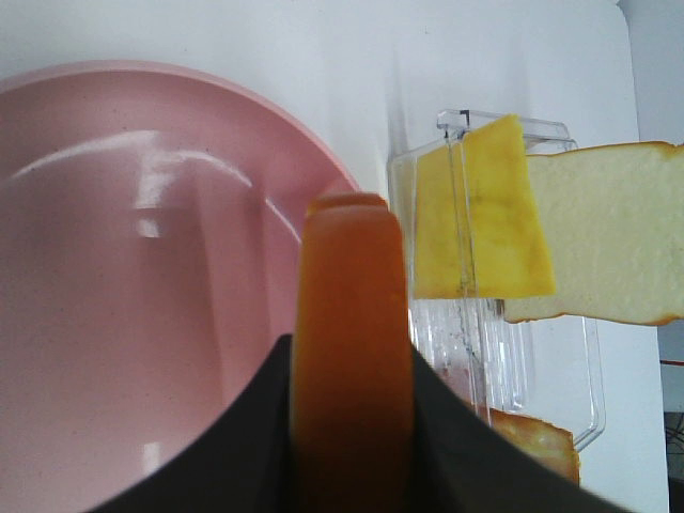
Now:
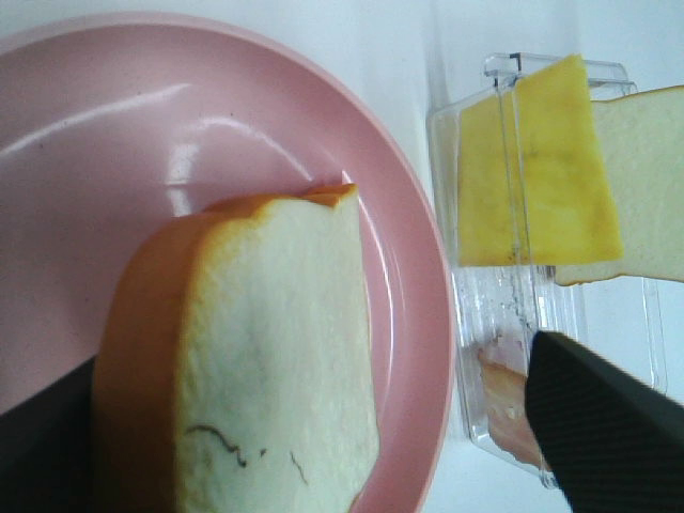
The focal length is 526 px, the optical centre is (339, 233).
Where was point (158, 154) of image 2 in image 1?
[136, 183]
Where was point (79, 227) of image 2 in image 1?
[59, 245]
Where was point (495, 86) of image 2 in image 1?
[445, 137]
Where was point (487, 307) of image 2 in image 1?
[438, 337]
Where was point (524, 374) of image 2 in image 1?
[469, 401]
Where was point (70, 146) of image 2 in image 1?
[56, 173]
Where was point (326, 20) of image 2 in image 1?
[297, 71]
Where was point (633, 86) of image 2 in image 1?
[573, 143]
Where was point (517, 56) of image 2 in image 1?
[467, 112]
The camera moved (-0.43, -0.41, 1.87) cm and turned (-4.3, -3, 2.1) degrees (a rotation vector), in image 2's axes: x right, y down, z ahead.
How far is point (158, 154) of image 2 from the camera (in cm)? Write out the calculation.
In image 1: (136, 183)
Lens distortion: small
With the camera's turn undone = (136, 183) rotated by (4.3, 3, -2.1) degrees = (163, 151)
Disparity in x = 163 - 158 = 5 px, too small to triangulate
Estimated depth: about 17.1 cm
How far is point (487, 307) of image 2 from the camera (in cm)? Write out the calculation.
In image 1: (438, 337)
Lens distortion: small
With the camera's turn undone = (438, 337) rotated by (4.3, 3, -2.1) degrees = (469, 293)
Disparity in x = 469 - 487 = -18 px
Pixels from centre = 469 - 339 = 130 px
Depth = (focal length * move right - pixels from centre * move ahead) / disparity = (526 * (-0.43) - 130 * 1.87) / (-18) = (-226.18 - 243.1) / (-18) = -469.28 / (-18) = 26.1 cm
